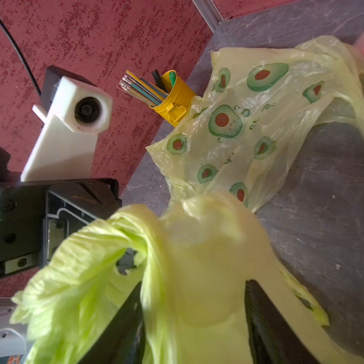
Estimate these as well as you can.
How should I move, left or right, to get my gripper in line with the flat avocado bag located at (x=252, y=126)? From what I can see, right.
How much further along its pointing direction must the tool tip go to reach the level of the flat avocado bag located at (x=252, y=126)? Estimated 30.8 centimeters.
